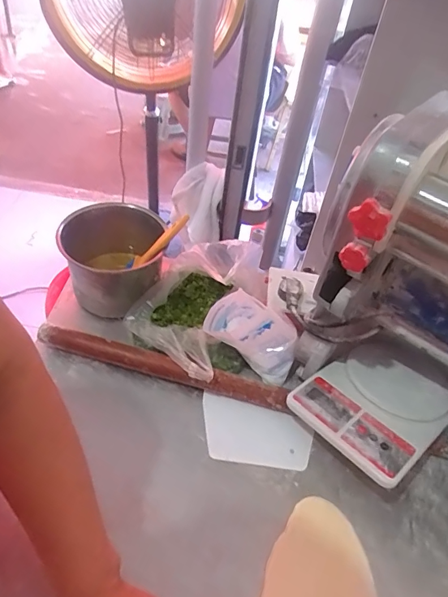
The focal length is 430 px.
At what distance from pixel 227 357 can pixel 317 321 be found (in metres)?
0.14

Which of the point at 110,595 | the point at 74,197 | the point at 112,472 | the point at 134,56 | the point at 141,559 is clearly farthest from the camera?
the point at 74,197

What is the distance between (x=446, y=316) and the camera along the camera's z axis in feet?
1.77

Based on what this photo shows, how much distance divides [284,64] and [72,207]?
3.977 feet

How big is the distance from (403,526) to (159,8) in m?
1.31

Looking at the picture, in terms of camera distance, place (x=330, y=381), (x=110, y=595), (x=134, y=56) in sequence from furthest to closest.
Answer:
(x=134, y=56) > (x=330, y=381) > (x=110, y=595)

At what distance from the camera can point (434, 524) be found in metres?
0.51

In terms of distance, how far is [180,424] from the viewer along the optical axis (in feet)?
1.83

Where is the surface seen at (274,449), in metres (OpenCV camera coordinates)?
(0.063, 0.191, 0.546)

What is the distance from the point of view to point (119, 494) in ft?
1.65

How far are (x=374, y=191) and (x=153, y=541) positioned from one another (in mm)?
426

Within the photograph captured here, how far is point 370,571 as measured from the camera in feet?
1.51

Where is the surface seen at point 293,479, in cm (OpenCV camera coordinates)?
(8.5, 21.9, 52.4)

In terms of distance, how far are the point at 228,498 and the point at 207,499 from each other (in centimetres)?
2.4

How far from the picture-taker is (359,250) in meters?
0.40

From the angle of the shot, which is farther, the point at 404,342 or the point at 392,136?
the point at 404,342

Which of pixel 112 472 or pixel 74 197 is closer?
pixel 112 472

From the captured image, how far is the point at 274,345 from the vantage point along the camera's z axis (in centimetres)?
58.7

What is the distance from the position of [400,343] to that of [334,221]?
12.19 inches

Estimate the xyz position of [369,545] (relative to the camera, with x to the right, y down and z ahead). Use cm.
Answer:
(16.3, 27.7, 48.6)

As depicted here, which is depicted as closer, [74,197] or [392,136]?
[392,136]

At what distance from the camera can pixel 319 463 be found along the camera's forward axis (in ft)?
1.78

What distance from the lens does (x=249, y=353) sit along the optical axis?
1.967ft
